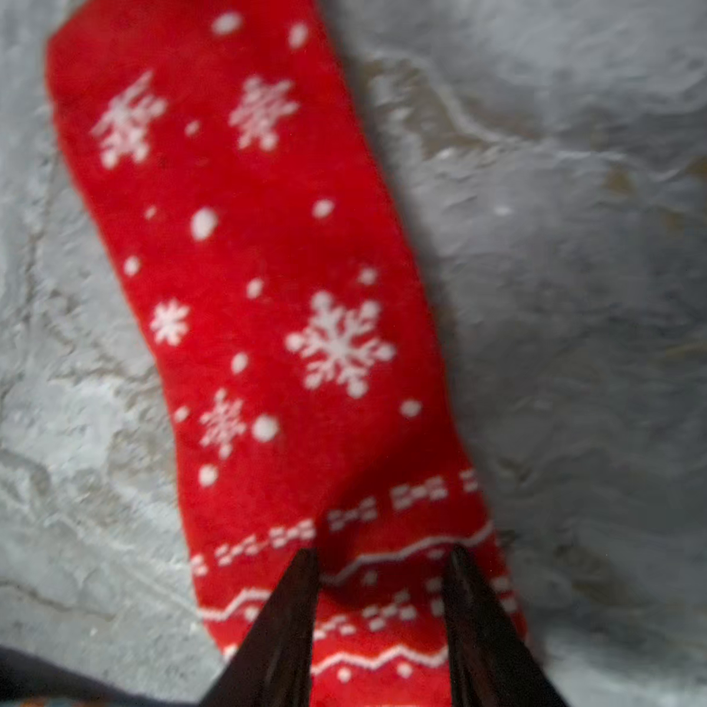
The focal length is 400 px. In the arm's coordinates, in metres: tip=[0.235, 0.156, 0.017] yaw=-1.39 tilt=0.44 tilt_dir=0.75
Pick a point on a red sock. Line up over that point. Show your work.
Red sock: at (215, 148)
Where the gripper would land: (390, 571)
Error right in the image ≈ -0.046 m
Error up in the image ≈ 0.095 m
Image right, in the arm's axes = (cos(yaw), sin(yaw)) = (cos(-1.39), sin(-1.39)) = (0.180, -0.984)
Image up, in the arm's axes = (-sin(yaw), cos(yaw)) = (0.984, 0.180)
Move = error right × image right + error up × image up = -0.046 × (0.180, -0.984) + 0.095 × (0.984, 0.180) = (0.085, 0.062) m
Goal = tip + move = (0.235, 0.156) + (0.085, 0.062) = (0.320, 0.218) m
Distance to move = √(0.085² + 0.062²) = 0.105 m
Lined up to begin with (within 0.02 m)? 0.105 ≥ 0.02, so no
